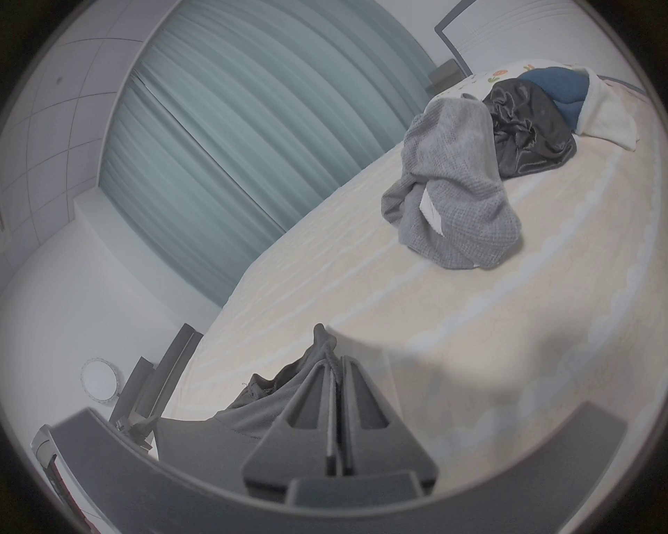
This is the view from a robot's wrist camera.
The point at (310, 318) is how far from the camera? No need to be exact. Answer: Roughly 0.27 m.
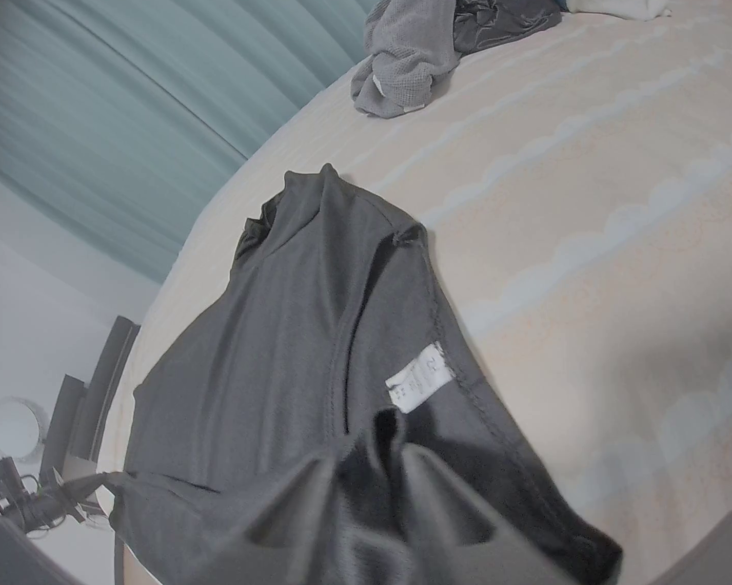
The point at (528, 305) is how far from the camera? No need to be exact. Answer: Roughly 0.10 m.
